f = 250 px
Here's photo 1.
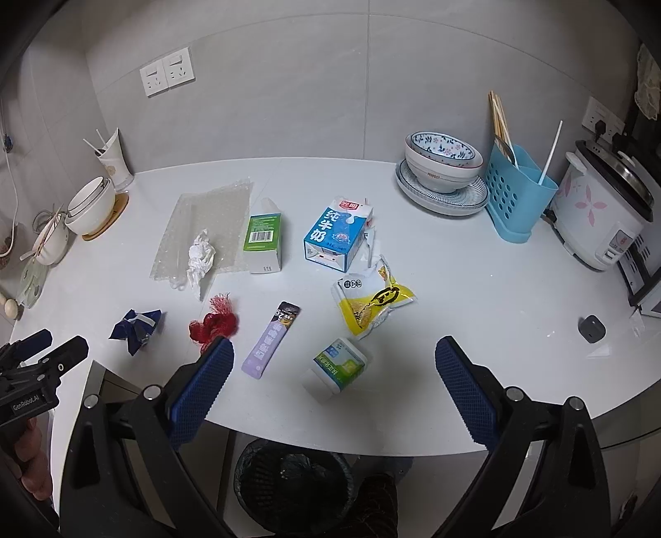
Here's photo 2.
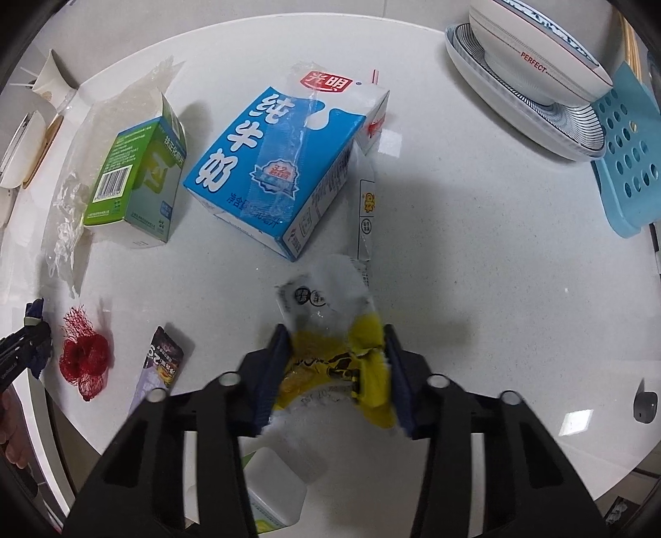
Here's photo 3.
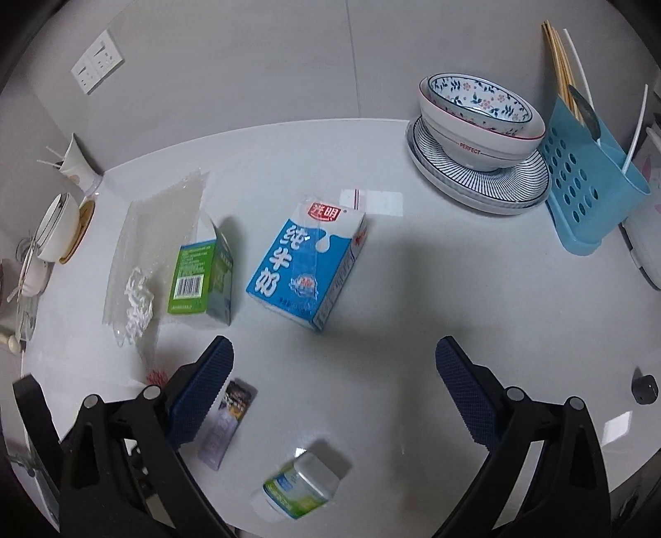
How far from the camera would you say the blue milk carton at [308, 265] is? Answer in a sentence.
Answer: The image puts the blue milk carton at [308, 265] at a depth of 205 mm.
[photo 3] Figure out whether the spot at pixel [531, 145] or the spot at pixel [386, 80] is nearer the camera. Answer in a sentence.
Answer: Comparing how far the spot at pixel [386, 80] and the spot at pixel [531, 145] are from the camera, the nearer is the spot at pixel [531, 145].
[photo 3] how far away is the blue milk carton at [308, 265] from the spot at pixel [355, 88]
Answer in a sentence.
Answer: The estimated distance from the blue milk carton at [308, 265] to the spot at pixel [355, 88] is 275 mm.
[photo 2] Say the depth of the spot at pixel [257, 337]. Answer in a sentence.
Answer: Measured from the camera, the spot at pixel [257, 337] is 133 mm away.
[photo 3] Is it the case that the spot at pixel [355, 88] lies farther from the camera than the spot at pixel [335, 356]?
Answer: Yes.
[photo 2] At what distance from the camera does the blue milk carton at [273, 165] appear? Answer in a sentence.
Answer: The image puts the blue milk carton at [273, 165] at a depth of 106 mm.
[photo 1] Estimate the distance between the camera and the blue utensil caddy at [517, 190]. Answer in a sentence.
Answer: The range from the camera to the blue utensil caddy at [517, 190] is 337 mm.
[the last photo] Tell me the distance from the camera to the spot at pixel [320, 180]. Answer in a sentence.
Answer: Relative to the camera, the spot at pixel [320, 180] sits at a depth of 297 mm.
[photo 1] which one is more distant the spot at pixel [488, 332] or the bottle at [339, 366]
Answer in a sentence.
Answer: In terms of distance to the camera, between the spot at pixel [488, 332] and the bottle at [339, 366] the larger belongs to the spot at pixel [488, 332].
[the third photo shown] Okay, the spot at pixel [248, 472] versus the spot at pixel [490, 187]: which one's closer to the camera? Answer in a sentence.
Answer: Between the spot at pixel [248, 472] and the spot at pixel [490, 187], the lens is nearest to the spot at pixel [248, 472].
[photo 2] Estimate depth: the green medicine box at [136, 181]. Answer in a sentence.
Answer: The green medicine box at [136, 181] has a depth from the camera of 104 mm.
